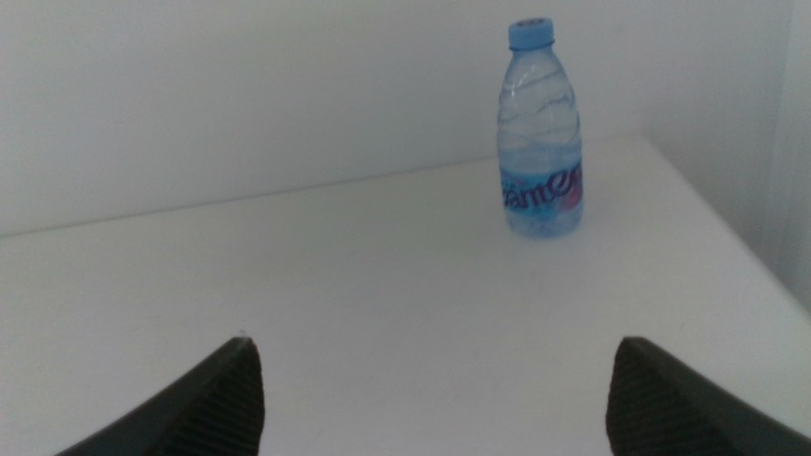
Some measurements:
Tell me how much farther the gripper must advance to line up with the bottle at (539,139). In mm, please. Format: JSON
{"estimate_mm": 330}
Gripper pointing at the bottle at (539,139) with under 40 mm of offset from its axis? Format: JSON
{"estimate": false}
